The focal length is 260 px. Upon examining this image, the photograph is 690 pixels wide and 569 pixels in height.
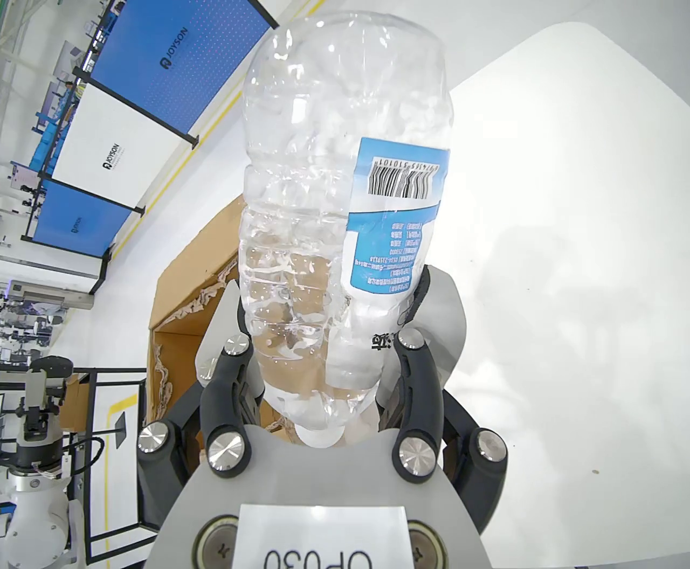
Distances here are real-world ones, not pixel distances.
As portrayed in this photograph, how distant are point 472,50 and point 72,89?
124.85 inches

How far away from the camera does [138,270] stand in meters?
2.860

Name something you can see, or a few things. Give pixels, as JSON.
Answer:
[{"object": "clear water bottle", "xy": [346, 160]}]

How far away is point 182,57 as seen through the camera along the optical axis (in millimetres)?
2136

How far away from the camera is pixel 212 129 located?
104.17 inches

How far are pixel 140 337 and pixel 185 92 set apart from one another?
2.356 metres

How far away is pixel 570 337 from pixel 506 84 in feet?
1.179

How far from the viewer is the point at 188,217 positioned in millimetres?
2409

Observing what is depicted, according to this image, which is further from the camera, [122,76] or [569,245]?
[122,76]

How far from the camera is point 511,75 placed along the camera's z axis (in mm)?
347

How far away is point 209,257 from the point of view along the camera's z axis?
1.342 ft

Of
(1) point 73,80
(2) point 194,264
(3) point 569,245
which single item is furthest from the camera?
(1) point 73,80

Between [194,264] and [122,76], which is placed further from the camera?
[122,76]

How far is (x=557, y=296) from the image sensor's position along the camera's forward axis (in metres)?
0.267

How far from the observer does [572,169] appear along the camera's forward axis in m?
0.282

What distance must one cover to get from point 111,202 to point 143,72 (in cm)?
169.4

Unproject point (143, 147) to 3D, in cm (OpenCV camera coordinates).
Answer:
(-200.9, -138.1, 272.0)

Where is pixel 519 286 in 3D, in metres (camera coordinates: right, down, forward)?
(0.223, 0.013, 0.291)
